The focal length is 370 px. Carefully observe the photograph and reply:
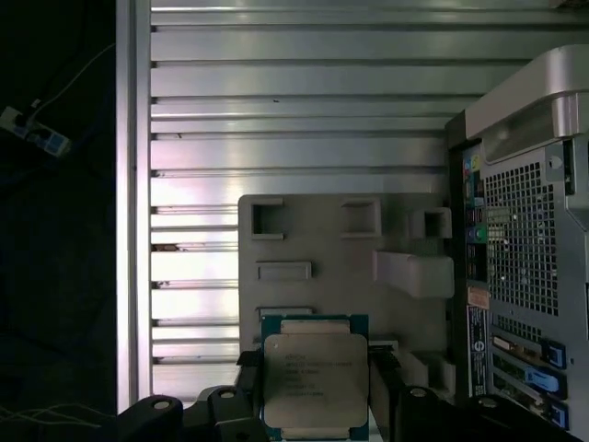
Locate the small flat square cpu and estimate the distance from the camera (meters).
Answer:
(315, 391), 0.142 meters

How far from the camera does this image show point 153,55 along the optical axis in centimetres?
39.0

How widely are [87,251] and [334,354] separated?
1252mm

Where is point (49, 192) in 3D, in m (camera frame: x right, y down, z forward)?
(-0.804, -0.107, 1.181)

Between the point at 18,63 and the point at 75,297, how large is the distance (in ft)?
2.662

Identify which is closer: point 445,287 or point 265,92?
point 445,287

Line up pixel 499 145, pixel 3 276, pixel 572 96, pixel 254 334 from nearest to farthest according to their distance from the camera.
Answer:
pixel 572 96
pixel 499 145
pixel 254 334
pixel 3 276

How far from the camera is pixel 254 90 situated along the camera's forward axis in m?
0.392

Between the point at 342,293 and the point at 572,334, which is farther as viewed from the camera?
the point at 342,293

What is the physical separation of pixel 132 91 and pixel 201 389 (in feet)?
1.063

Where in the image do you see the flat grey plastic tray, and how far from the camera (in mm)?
(322,239), 382 mm

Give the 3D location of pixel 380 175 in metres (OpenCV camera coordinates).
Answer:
(0.093, -0.054, 0.392)

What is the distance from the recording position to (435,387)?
0.366m

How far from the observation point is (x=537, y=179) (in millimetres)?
265

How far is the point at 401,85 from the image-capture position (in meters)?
0.395

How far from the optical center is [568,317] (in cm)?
23.8

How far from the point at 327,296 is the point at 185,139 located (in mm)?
226

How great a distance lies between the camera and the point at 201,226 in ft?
1.271

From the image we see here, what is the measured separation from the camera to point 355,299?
1.252 ft

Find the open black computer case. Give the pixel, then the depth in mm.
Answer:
(525, 231), 283 mm

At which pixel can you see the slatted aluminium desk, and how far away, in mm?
(304, 83), 394 mm
